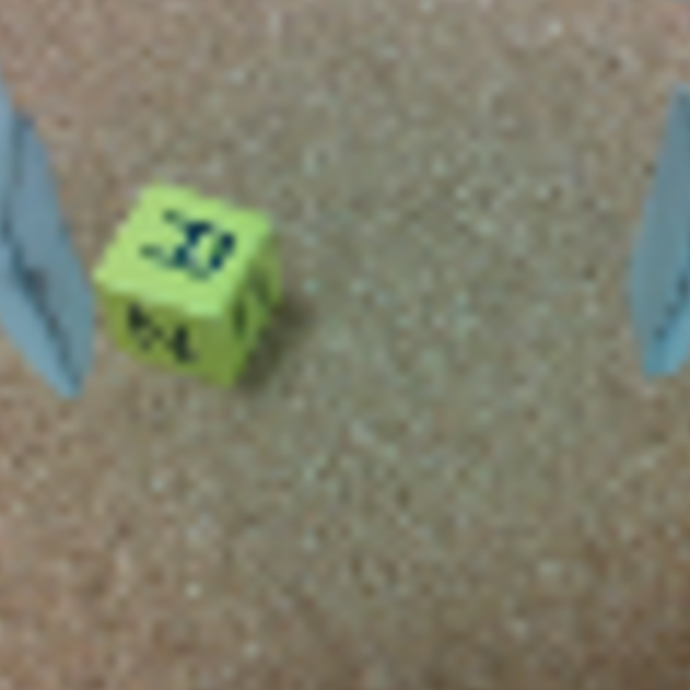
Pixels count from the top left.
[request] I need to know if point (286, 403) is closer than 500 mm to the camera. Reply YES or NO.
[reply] YES.
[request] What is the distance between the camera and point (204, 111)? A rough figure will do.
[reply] 381 mm.
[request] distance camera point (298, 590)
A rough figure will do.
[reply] 303 mm.
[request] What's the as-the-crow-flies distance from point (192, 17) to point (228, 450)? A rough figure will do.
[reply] 157 mm.
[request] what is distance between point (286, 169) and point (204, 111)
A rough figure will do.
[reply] 35 mm.
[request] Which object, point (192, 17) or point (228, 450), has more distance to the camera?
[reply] Point (192, 17).
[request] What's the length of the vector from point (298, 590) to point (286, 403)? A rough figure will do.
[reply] 52 mm.
